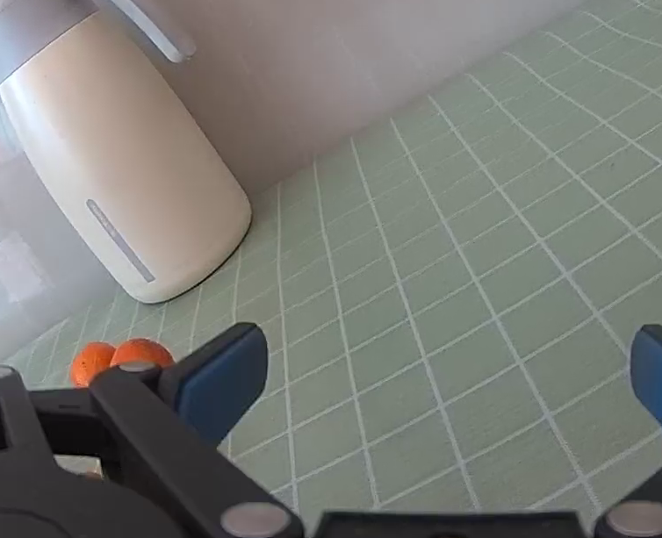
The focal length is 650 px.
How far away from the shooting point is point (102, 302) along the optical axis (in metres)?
0.600

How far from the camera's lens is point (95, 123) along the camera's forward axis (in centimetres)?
44.2

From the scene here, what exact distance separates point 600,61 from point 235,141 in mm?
322

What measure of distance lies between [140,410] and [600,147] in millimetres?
320

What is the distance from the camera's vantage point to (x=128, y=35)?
48.5 centimetres

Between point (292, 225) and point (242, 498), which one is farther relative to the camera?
point (292, 225)

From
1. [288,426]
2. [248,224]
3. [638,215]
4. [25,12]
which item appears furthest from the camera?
[248,224]

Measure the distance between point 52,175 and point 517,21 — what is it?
0.415 m

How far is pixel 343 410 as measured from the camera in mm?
301

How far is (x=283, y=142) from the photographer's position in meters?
0.581

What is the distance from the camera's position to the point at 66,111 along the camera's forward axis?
0.436 m

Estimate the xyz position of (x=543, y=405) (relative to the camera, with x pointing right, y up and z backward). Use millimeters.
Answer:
(78, -53, -234)

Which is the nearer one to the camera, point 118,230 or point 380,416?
point 380,416

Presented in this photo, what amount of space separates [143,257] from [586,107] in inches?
13.12

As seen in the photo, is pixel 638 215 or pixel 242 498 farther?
pixel 638 215

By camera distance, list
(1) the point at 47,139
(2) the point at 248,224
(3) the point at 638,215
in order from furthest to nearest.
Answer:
(2) the point at 248,224 → (1) the point at 47,139 → (3) the point at 638,215

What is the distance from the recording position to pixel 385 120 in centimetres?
53.4

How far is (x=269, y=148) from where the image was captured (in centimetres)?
58.4

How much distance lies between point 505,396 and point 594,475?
0.192 feet

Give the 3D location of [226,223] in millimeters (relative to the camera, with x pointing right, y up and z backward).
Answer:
(-81, 34, -503)

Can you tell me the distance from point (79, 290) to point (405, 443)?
0.486m

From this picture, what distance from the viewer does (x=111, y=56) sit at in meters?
0.443

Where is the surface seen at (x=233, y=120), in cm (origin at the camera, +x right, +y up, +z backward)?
(-9.0, 13.0, -57.1)
